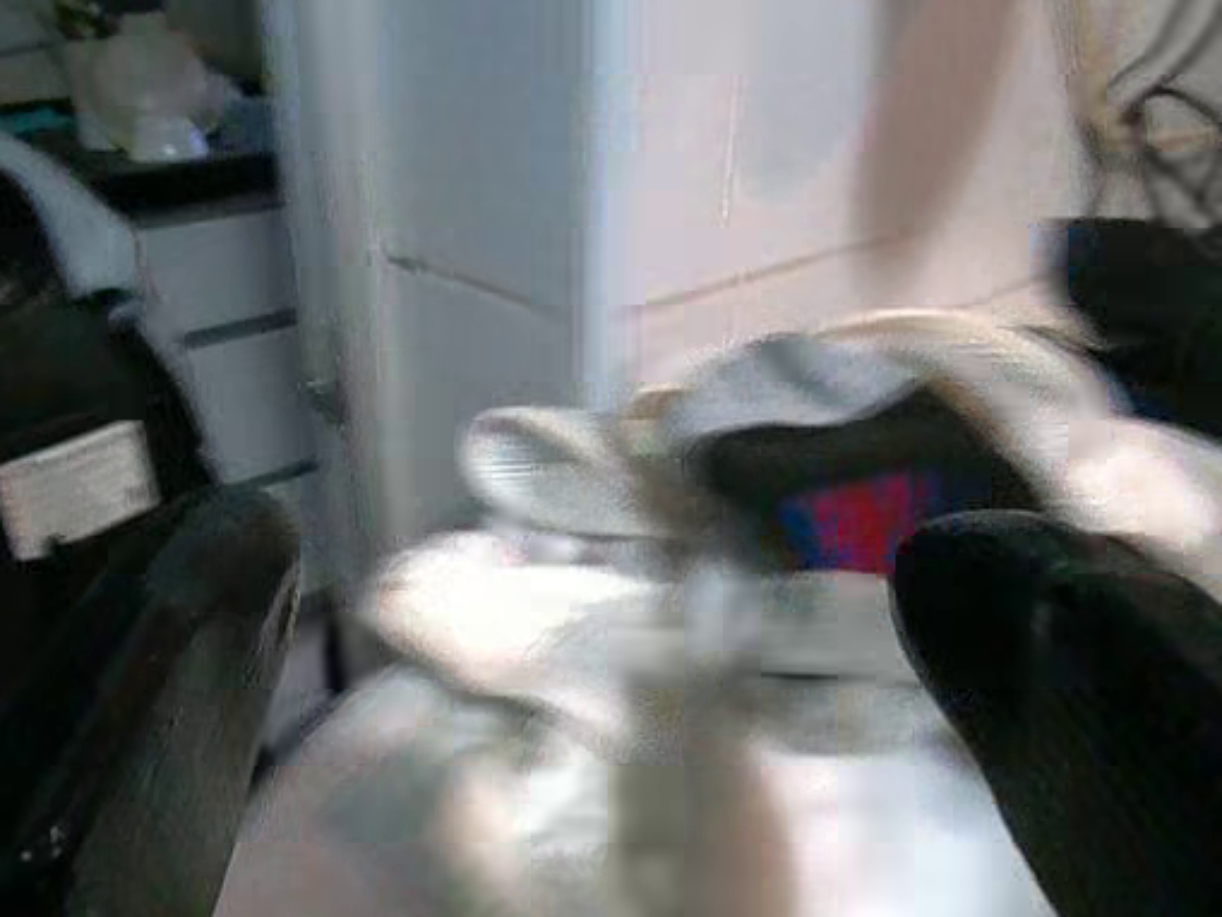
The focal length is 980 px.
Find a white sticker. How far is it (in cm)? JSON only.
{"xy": [85, 486], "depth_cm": 43.4}
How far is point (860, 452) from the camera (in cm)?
19.8
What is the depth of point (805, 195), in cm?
37.8
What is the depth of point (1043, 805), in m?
0.081
